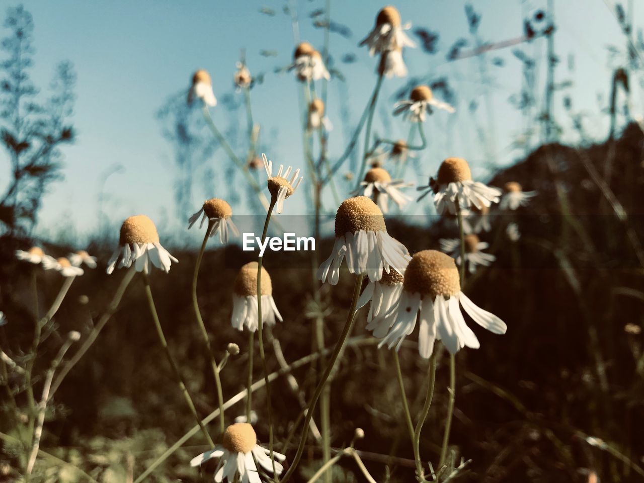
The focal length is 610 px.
What's the thin stem seen at (205, 332)'s width (cm)? 0.1 centimeters
Tell me how wide the white daisy flower seen at (435, 306) is. I need it in cm. 1.6 centimeters
